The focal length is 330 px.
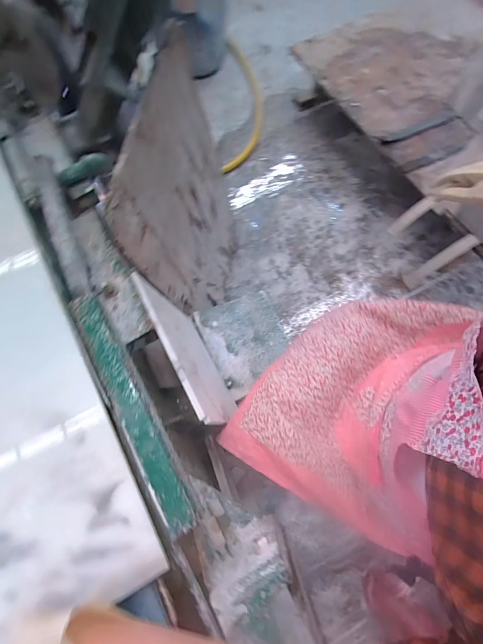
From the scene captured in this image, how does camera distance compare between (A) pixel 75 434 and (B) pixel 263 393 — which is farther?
(B) pixel 263 393

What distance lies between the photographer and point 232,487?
1070mm

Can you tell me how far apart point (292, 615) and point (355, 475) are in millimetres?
331

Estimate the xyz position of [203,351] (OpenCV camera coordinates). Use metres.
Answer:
(-0.096, 0.074, 0.834)

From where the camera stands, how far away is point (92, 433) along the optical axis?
0.445m

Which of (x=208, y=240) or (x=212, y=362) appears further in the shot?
(x=208, y=240)

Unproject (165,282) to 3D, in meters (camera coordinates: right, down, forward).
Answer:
(-0.189, -0.099, 0.817)

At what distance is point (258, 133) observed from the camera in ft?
4.959

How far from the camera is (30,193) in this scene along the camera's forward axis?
56.7 cm

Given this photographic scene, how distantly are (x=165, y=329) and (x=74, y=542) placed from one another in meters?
0.316

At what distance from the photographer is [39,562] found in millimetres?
397

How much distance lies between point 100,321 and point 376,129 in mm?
1280

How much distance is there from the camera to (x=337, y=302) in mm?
1287

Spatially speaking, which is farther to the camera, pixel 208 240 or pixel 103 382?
pixel 208 240

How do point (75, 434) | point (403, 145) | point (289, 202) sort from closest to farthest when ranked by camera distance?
1. point (75, 434)
2. point (403, 145)
3. point (289, 202)

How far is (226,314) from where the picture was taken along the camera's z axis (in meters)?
0.912

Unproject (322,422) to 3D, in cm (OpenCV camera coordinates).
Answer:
(12.9, 16.1, 52.4)

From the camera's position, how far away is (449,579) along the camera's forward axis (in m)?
0.182

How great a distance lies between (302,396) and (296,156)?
1.293 m

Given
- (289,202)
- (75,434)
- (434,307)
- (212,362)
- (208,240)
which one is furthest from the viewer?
(289,202)

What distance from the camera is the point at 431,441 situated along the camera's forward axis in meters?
0.237

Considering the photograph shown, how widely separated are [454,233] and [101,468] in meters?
1.458

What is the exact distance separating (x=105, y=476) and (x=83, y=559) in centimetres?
9.2
